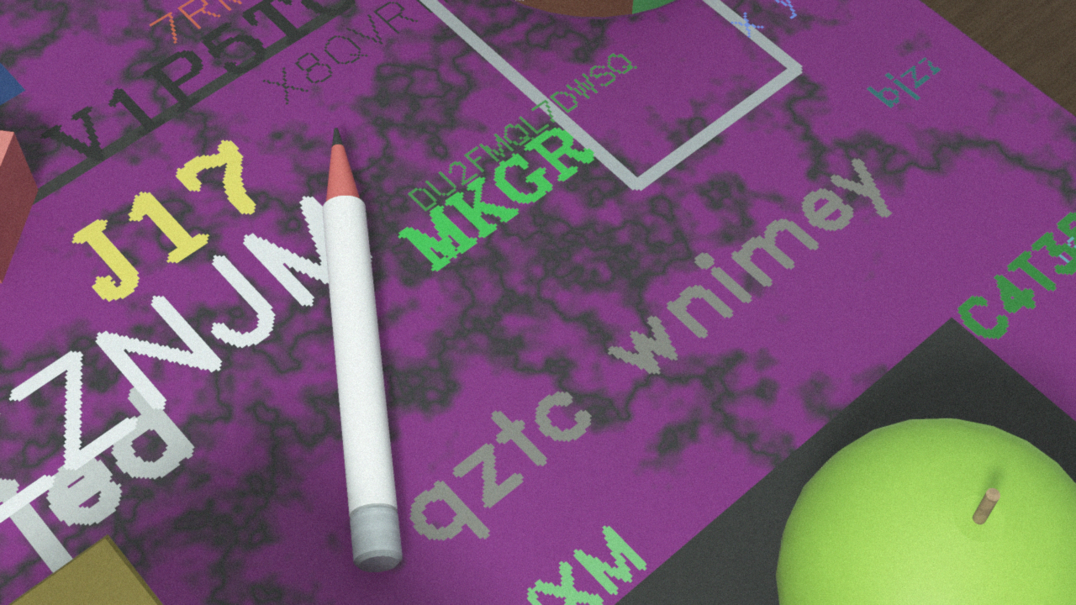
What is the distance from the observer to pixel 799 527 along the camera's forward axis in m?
0.31

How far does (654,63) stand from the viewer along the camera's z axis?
1.404 ft

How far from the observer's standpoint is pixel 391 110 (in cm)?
41.8

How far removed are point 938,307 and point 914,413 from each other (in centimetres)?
3.0

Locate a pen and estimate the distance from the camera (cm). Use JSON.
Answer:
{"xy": [360, 372], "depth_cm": 36.5}

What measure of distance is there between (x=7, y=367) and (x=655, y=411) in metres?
0.15

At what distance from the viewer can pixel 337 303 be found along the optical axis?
1.233ft

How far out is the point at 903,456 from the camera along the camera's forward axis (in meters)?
0.30

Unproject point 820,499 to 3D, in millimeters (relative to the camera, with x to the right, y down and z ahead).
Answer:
(54, 38, 310)

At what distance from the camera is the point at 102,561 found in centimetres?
26.4

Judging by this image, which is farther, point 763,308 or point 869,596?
point 763,308

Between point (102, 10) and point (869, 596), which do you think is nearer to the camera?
point (869, 596)

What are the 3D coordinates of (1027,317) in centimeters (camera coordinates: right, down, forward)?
(11.8, 0.4, 38.7)

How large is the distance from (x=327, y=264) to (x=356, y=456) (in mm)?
54

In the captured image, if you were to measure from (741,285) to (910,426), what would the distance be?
0.08m

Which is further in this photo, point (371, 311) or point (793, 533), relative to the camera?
point (371, 311)

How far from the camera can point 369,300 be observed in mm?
377

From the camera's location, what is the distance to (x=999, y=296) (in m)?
0.39
